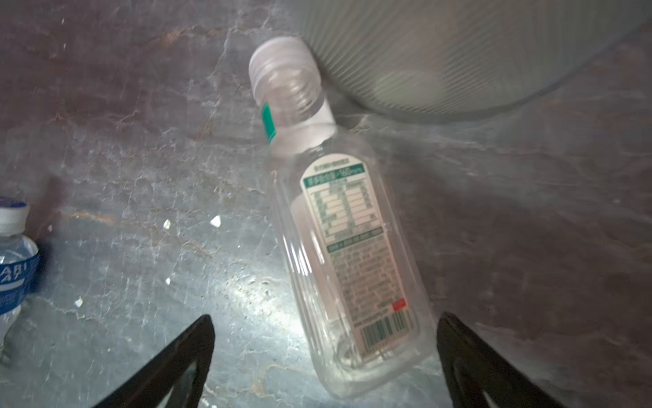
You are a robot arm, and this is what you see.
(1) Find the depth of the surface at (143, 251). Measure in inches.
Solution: 7.8 inches
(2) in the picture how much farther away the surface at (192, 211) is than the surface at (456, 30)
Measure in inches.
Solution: 4.4 inches
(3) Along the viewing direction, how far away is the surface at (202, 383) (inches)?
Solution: 3.4 inches
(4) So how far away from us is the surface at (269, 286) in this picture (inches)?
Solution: 6.6 inches
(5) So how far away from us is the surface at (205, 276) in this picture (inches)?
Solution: 7.1 inches
